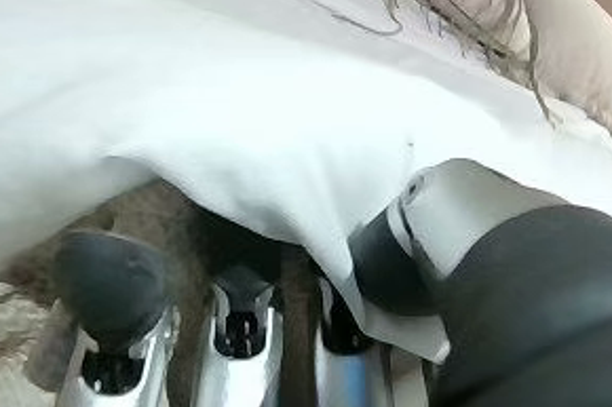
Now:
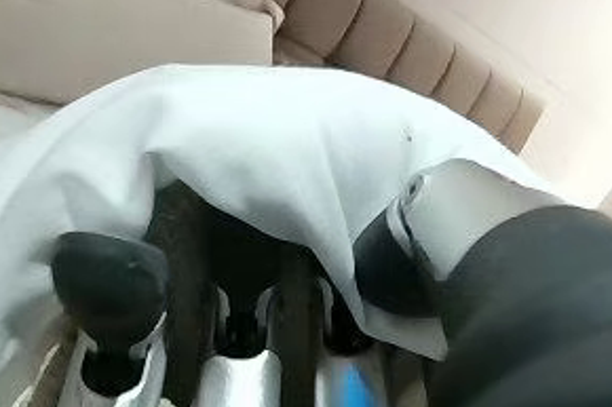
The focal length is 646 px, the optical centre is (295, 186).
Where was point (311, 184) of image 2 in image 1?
moved
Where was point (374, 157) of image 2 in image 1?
moved
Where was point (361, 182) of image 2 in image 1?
moved
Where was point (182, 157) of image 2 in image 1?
moved
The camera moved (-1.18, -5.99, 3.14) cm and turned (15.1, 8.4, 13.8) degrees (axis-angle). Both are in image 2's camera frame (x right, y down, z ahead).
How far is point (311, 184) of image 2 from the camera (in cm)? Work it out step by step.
Match in image 1: it moved, so can't triangulate
Depth by eye ~ 10.8 cm
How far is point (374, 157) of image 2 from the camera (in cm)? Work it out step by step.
Match in image 1: it moved, so can't triangulate
Depth by eye ~ 11.1 cm
